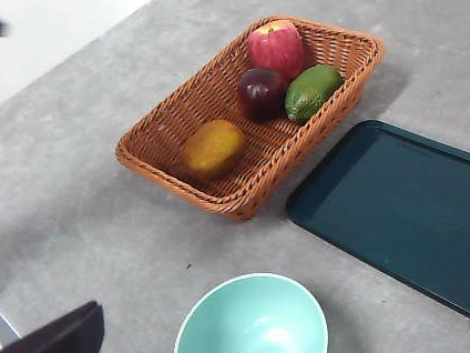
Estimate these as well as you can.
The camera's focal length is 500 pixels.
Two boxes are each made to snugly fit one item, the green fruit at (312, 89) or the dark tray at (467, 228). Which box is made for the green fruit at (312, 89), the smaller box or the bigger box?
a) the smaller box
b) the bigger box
a
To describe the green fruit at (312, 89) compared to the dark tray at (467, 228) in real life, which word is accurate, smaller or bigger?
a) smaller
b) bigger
a
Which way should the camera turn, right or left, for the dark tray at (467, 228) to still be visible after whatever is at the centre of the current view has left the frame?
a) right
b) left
a
